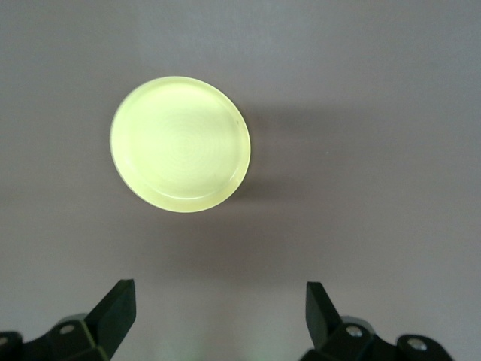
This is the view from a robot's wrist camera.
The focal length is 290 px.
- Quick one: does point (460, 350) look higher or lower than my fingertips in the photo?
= lower
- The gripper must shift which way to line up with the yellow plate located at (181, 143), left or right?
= left
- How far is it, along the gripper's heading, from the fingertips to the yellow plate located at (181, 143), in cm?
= 24.7
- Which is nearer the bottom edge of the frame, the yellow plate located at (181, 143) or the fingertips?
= the fingertips
